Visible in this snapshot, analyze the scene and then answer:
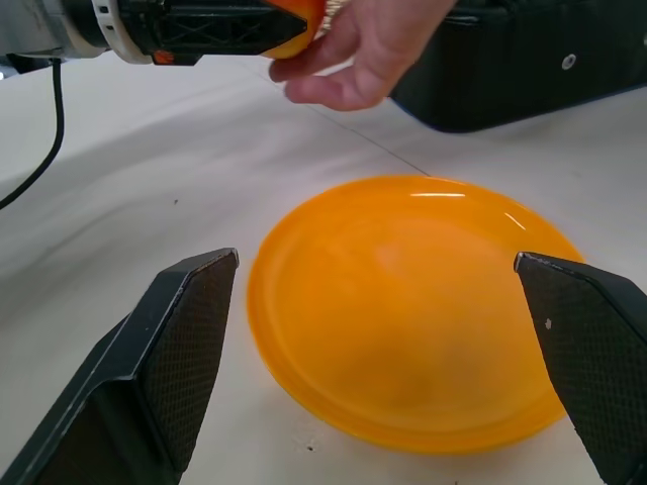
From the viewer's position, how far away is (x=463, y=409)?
18.0 cm

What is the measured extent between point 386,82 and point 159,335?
7.74 inches

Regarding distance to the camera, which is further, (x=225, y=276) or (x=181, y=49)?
(x=181, y=49)

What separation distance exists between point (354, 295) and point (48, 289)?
0.215m

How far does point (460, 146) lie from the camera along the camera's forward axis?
1.209ft

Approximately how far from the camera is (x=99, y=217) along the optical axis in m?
0.332

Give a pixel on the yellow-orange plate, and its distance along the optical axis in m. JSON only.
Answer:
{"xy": [404, 332], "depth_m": 0.219}

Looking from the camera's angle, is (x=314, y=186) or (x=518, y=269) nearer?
(x=518, y=269)

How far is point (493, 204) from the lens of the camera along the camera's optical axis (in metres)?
0.273

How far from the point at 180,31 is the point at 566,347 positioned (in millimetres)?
216

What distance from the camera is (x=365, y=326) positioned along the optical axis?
0.736 feet

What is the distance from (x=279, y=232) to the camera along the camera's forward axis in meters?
0.271

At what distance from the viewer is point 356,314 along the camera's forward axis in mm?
231

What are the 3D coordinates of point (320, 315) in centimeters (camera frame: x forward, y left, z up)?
(23.4, -0.2, -4.3)

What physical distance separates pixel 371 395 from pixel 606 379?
5.27 inches

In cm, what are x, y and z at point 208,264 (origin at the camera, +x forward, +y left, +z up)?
(8.4, 2.3, -0.5)

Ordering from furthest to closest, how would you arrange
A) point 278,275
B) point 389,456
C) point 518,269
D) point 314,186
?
point 314,186 > point 278,275 > point 389,456 > point 518,269

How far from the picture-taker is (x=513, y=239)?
0.847 ft
